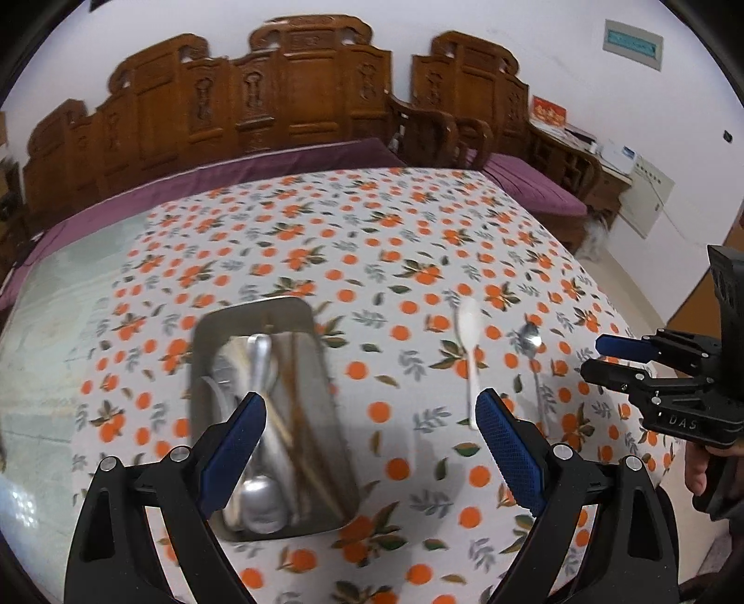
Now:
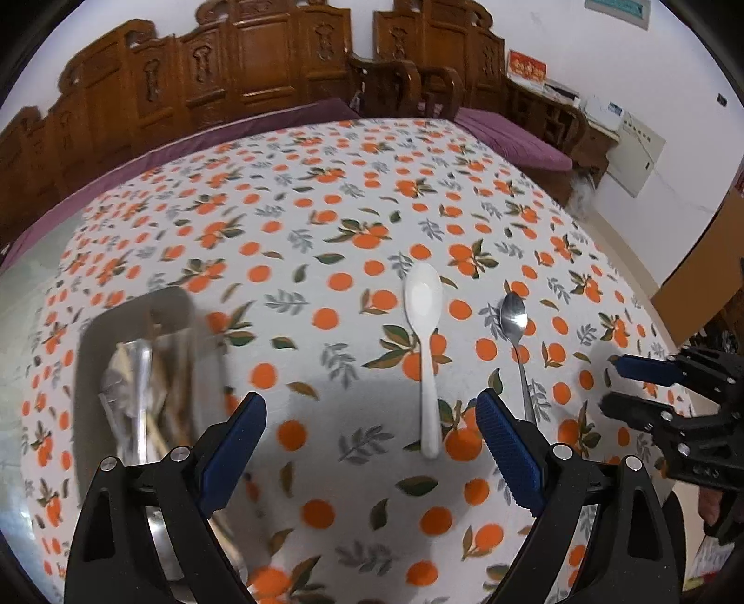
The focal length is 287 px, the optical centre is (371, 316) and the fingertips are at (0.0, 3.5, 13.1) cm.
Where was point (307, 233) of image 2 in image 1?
[379, 267]
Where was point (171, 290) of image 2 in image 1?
[289, 300]
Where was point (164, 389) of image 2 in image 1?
[275, 376]
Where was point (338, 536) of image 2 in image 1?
[412, 485]
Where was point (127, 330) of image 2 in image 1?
[239, 326]
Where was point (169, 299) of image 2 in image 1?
[288, 307]
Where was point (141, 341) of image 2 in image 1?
[261, 336]
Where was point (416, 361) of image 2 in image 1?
[464, 366]
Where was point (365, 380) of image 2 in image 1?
[430, 376]
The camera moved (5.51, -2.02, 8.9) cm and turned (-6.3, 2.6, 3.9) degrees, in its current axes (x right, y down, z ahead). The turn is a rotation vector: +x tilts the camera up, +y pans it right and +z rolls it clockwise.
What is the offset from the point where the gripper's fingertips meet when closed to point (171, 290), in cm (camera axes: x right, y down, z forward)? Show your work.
Same point in image 1: (289, 300)
Lens distortion: too large to triangulate
Depth by eye ~ 17.4 cm
Right of the camera ~ -14.8 cm
Down from the camera ~ -1.9 cm
Offset = (right, down, depth) - fingertips = (-14.8, -1.9, 17.4) - (0.0, 3.5, 13.1) = (-14.8, -5.4, 4.3) cm
If I closed now, would that point be between the fingertips? no
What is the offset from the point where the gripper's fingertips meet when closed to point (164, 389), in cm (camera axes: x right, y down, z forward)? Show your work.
Same point in image 1: (275, 376)
Lens distortion: too large to triangulate
Depth by eye ~ 17.3 cm
Right of the camera ~ -15.9 cm
Down from the camera ~ 5.6 cm
Offset = (right, down, depth) - fingertips = (-15.9, 5.6, 17.3) - (0.0, 3.5, 13.1) = (-15.9, 2.1, 4.2) cm
If I closed now, would that point be between the fingertips? no
